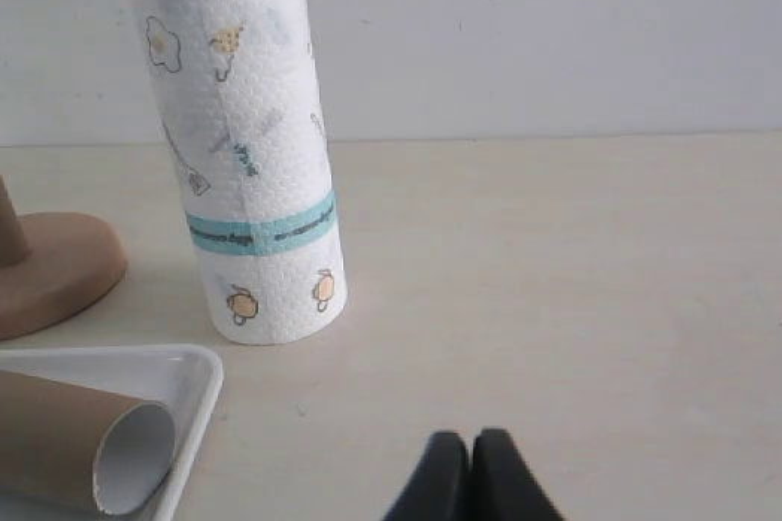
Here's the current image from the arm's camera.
How far is the roll @ column 224, row 23 from the tool's pointing line, up or down, in the wrist camera image? Use a full sentence. Answer: In gripper coordinates, the vertical delta from the gripper's pointing axis to the roll @ column 224, row 23 is 67 millimeters up.
How far away is the brown cardboard tube @ column 81, row 448 from the hand's fingertips? Use a full sentence. Answer: Right now, the brown cardboard tube @ column 81, row 448 is 247 millimeters from the gripper tips.
Should the hand be moved left or right to match up with the roll @ column 224, row 23? Use a full sentence. Answer: For alignment with the roll @ column 224, row 23, the direction of travel is left.
The roll @ column 224, row 23 — how far ahead of the fingertips along the approach axis? Use a full sentence. Answer: The forward distance from the fingertips along the gripper's axis to the roll @ column 224, row 23 is 254 millimeters.
